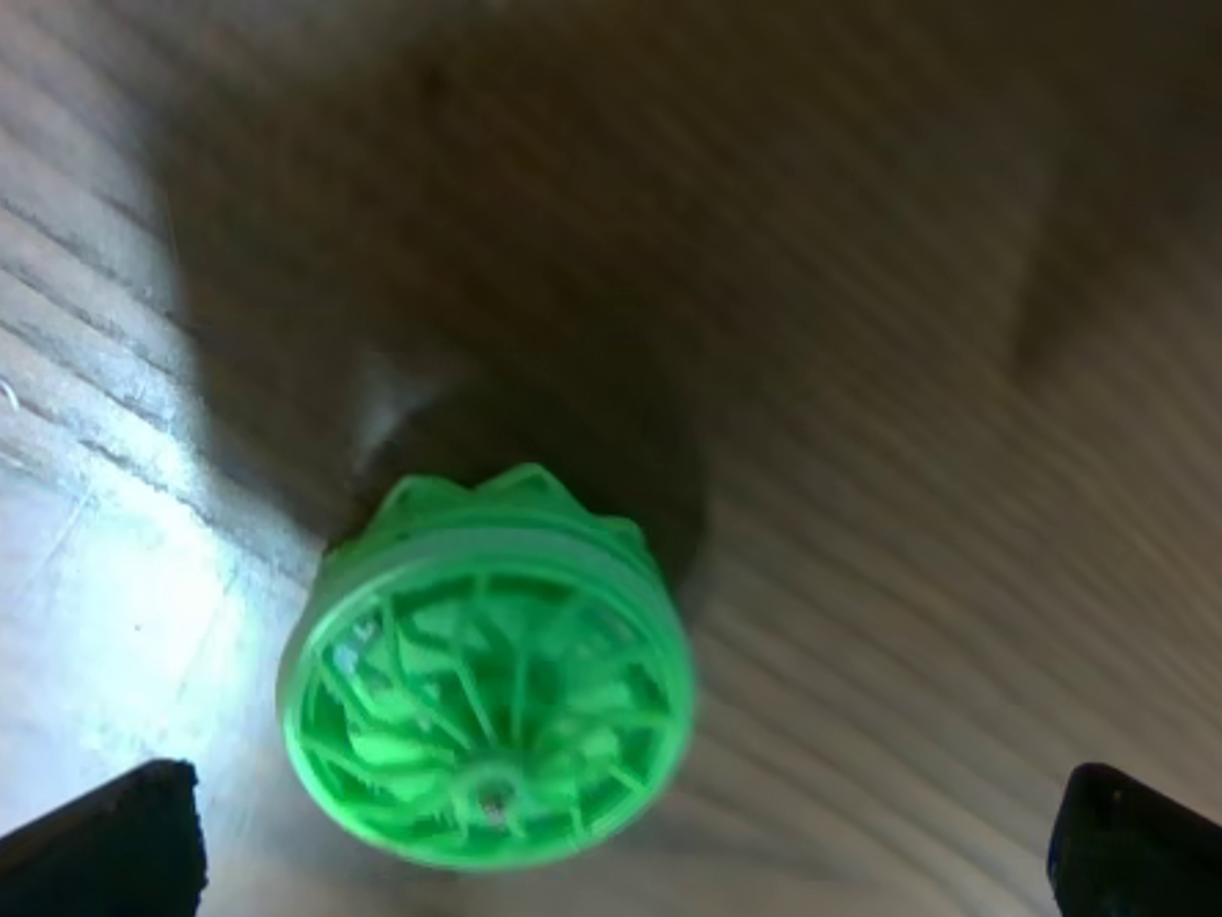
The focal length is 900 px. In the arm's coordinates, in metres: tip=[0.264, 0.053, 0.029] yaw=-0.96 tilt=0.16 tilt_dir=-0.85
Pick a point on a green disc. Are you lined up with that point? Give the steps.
Green disc: at (488, 670)
Spot straight below the gripper: (586, 718)
Error right in the picture ≈ -0.011 m
Error up in the picture ≈ 0.007 m
Picture right, in the arm's axes = (cos(yaw), sin(yaw)) = (cos(-0.96), sin(-0.96)) = (0.574, -0.819)
Picture up, in the arm's axes = (-sin(yaw), cos(yaw)) = (0.819, 0.574)
Move = error right × picture right + error up × picture up = -0.011 × (0.574, -0.819) + 0.007 × (0.819, 0.574) = (-0.001, 0.013) m
Goal = tip + move = (0.264, 0.053) + (-0.001, 0.013) = (0.263, 0.066) m
Length of the move = √((-0.001)² + 0.013²) = 0.013 m
Lined up (within 0.02 m)? 0.013 < 0.02, so yes
